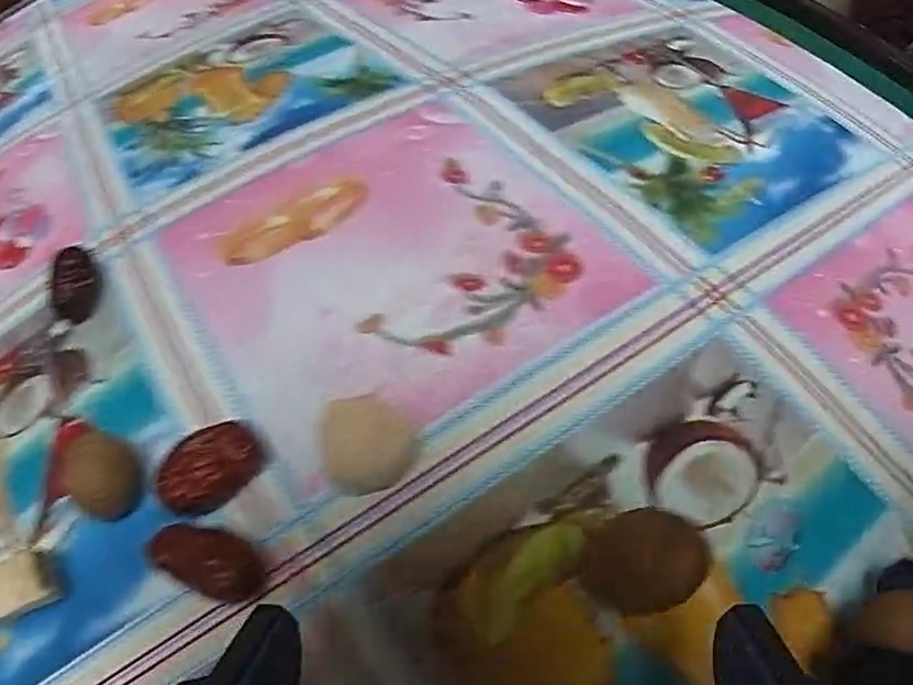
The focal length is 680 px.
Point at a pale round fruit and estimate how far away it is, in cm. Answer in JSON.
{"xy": [364, 439], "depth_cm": 15.7}
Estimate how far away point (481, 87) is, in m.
0.254
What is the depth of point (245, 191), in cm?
22.2
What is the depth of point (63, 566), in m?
0.153
